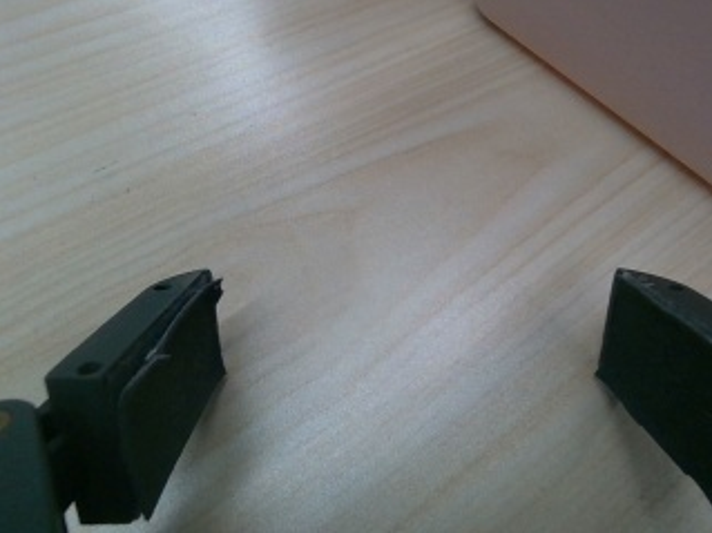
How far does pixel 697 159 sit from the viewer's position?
12.0 cm

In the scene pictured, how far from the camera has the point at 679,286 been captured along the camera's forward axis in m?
0.08

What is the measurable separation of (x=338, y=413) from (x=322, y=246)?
1.57 inches

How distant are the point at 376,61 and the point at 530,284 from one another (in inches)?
3.32

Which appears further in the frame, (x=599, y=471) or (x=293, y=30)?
(x=293, y=30)

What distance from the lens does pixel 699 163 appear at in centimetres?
12.0

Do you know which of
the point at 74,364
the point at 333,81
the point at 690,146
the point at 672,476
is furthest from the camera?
the point at 333,81

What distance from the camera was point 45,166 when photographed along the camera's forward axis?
0.427ft

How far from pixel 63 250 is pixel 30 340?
23 millimetres

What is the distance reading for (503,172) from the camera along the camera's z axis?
12.8cm

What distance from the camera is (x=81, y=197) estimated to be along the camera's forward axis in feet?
0.41

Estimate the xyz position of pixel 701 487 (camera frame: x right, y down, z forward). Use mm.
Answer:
(49, 31, 67)

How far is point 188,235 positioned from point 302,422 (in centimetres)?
5.4

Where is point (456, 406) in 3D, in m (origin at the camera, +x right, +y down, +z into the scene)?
(0.021, 0.029, 0.099)

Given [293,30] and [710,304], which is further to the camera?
[293,30]

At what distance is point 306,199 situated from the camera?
0.408 ft

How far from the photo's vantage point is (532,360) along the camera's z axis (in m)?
0.10

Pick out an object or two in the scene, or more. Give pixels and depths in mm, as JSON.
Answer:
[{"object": "pink box", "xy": [693, 97], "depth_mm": 113}]
